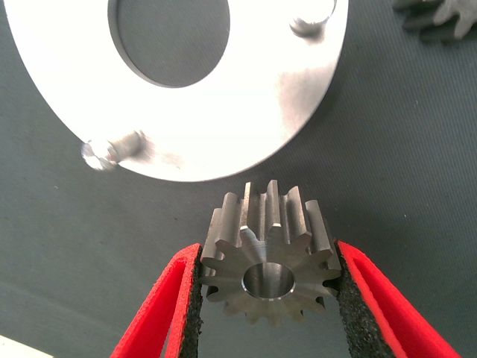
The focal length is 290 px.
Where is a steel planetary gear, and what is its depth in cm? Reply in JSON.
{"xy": [269, 257], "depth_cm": 8.0}
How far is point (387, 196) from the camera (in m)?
0.137
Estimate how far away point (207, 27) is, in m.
0.116
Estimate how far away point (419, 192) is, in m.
0.135
